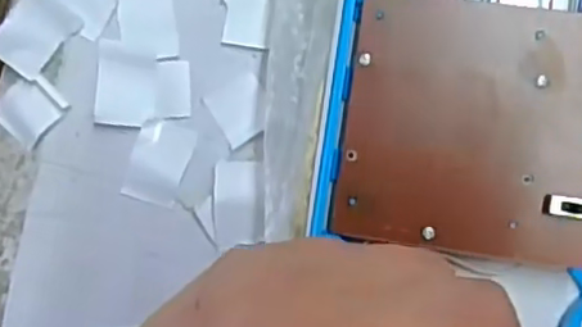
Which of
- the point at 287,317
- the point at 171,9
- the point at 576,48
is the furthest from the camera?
the point at 171,9

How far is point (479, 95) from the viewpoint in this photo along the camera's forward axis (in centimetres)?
23.2

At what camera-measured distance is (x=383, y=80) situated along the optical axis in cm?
23.3

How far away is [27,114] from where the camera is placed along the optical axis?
281mm

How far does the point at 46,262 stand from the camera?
284mm

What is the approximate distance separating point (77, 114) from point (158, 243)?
0.177 feet

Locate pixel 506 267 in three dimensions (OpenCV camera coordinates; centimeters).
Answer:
(6.6, 3.2, 24.1)

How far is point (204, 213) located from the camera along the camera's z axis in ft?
0.895

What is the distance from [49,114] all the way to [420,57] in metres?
0.133

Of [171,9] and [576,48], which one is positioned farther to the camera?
[171,9]

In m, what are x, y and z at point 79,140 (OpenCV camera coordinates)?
(-0.075, -0.008, 0.282)

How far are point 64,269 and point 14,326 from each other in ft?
0.090

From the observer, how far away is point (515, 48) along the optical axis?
0.229 m

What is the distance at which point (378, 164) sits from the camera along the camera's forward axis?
0.233 m

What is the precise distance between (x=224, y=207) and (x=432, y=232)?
7.6cm

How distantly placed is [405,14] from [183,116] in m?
0.089

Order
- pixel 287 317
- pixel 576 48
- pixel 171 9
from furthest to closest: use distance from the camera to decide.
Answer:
pixel 171 9, pixel 576 48, pixel 287 317

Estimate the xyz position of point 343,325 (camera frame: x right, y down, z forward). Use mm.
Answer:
(12, 37, 181)

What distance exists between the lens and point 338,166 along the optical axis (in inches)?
9.17

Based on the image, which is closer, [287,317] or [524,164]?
[287,317]

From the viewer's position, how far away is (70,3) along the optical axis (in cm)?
27.9

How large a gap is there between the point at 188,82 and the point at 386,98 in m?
0.078

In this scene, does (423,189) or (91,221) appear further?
(91,221)
